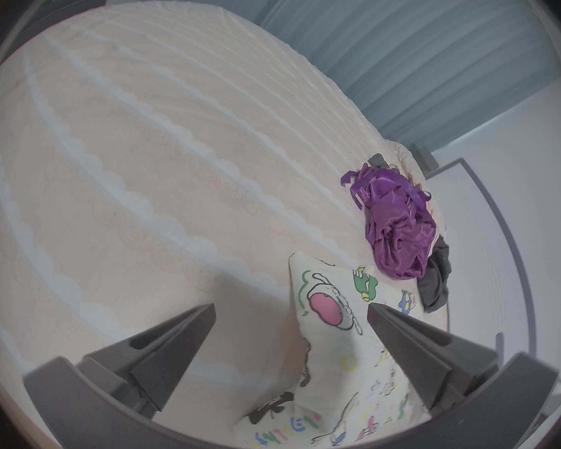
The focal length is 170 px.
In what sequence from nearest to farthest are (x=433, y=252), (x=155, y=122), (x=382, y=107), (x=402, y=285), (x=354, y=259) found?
1. (x=155, y=122)
2. (x=354, y=259)
3. (x=402, y=285)
4. (x=433, y=252)
5. (x=382, y=107)

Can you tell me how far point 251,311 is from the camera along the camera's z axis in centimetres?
11.9

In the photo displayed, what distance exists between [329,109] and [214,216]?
0.506m

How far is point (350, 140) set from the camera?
41.8 cm

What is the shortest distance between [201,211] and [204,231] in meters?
0.016

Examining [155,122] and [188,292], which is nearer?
[188,292]

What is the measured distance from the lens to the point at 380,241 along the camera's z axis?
251 mm

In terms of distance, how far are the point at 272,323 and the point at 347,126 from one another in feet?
1.868

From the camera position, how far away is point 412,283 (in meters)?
0.339

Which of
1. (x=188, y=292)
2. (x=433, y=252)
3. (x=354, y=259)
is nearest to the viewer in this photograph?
(x=188, y=292)

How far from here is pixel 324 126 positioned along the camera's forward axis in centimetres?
34.1

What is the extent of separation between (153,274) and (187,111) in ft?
0.549

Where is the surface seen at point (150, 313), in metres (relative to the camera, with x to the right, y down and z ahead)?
(-0.081, 0.054, 0.079)

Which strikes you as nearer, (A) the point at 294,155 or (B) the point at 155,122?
(B) the point at 155,122

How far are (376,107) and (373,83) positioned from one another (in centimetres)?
19.8

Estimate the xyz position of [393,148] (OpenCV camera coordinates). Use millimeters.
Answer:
(762, -522, 923)

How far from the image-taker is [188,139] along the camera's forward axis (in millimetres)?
139

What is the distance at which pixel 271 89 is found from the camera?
0.275 meters

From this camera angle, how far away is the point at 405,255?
0.233 meters

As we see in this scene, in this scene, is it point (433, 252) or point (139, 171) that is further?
point (433, 252)

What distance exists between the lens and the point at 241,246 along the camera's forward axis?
0.444 ft

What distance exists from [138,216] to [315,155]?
0.250 m

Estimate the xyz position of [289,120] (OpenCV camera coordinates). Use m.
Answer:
(0.014, -0.180, 0.259)
